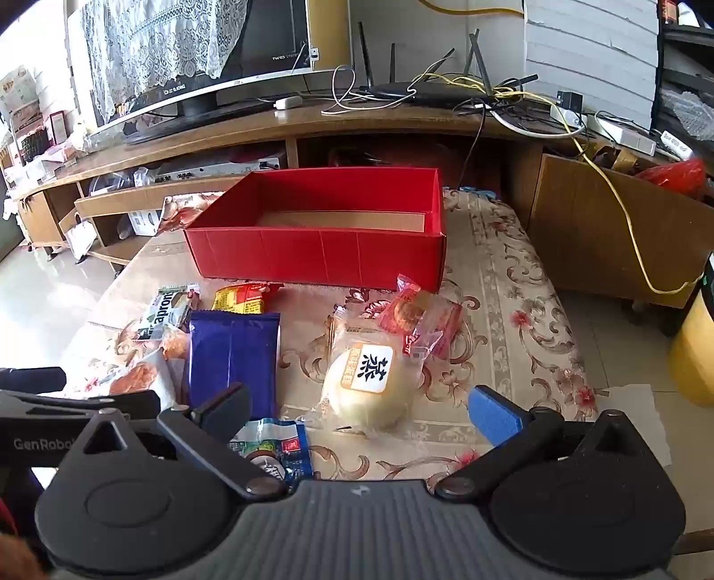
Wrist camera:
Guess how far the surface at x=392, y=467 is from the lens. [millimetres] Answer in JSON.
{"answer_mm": 211}

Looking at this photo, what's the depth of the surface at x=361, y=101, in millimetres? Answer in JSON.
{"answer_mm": 584}

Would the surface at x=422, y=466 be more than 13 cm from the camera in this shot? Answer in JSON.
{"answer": true}

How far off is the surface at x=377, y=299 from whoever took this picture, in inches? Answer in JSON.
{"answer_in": 13.1}

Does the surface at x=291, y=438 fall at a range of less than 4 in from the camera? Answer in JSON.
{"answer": false}

